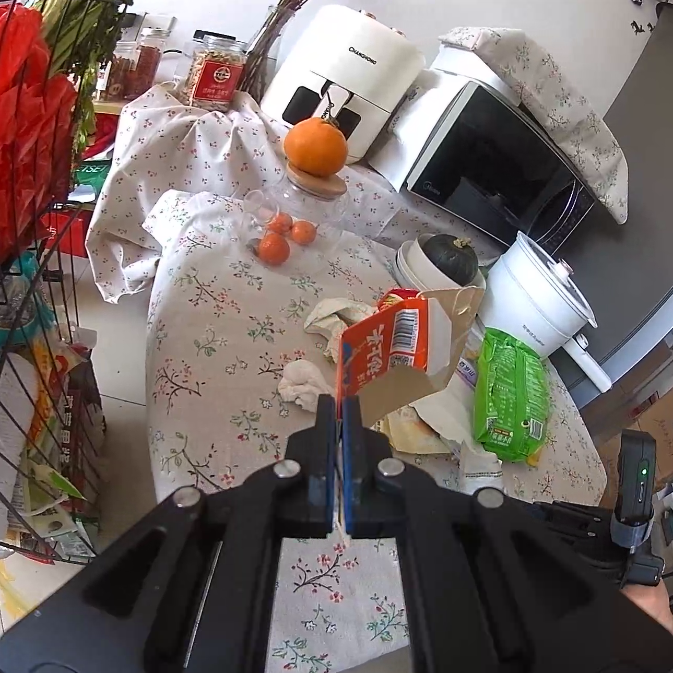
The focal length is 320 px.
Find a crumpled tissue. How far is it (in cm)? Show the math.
Pixel: (304, 385)
Edges: (286, 402), (319, 369)
Apparent size = √((319 − 286)² + (402 − 369)²) = 47 px
True size ≈ 4.4 cm
Distance = focal length × true size ÷ apparent size = 320 × 4.4 ÷ 47 = 30.0 cm
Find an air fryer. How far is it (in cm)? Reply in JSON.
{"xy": [345, 74], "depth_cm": 42.2}
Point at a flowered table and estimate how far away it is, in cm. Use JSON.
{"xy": [215, 330], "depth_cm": 30.8}
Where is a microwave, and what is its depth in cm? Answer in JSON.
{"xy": [502, 168], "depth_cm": 50.1}
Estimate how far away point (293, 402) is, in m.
0.297
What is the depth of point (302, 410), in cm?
29.6
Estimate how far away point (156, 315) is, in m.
0.299
